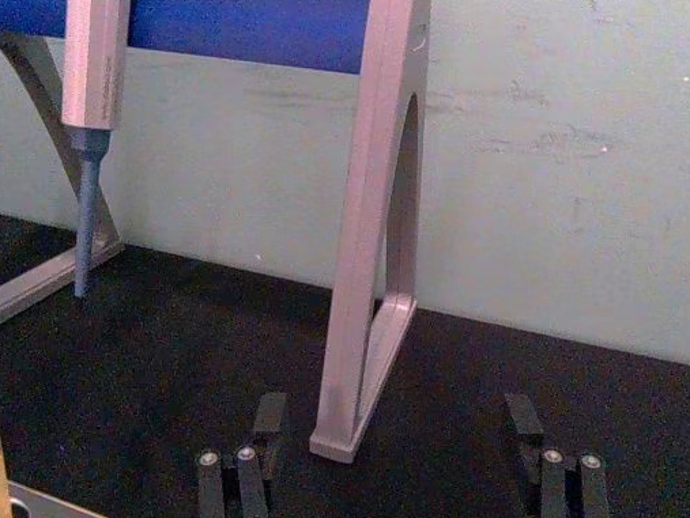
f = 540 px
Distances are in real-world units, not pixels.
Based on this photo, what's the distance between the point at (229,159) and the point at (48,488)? 268 millimetres.
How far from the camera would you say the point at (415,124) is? 302 millimetres.
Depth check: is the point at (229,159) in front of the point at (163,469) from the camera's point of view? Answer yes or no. No.
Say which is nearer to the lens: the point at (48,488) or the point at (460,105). The point at (48,488).
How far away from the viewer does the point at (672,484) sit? 292 millimetres.
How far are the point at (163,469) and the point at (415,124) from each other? 237 millimetres.
